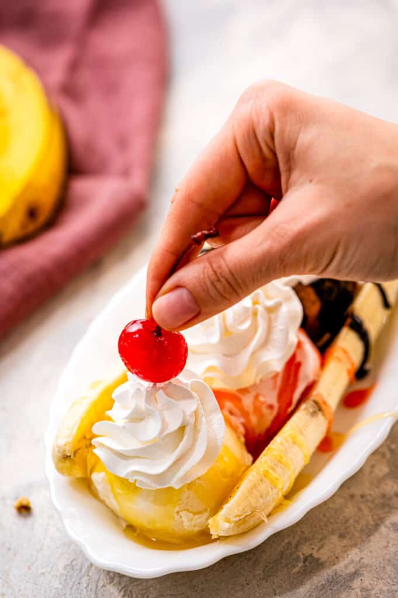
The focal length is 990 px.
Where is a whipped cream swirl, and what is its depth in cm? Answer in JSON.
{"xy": [160, 431], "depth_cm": 33.9}
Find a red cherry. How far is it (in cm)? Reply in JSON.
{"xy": [152, 351], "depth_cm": 32.8}
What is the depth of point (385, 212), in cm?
31.0
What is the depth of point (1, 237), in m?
0.47
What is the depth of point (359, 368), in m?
0.39
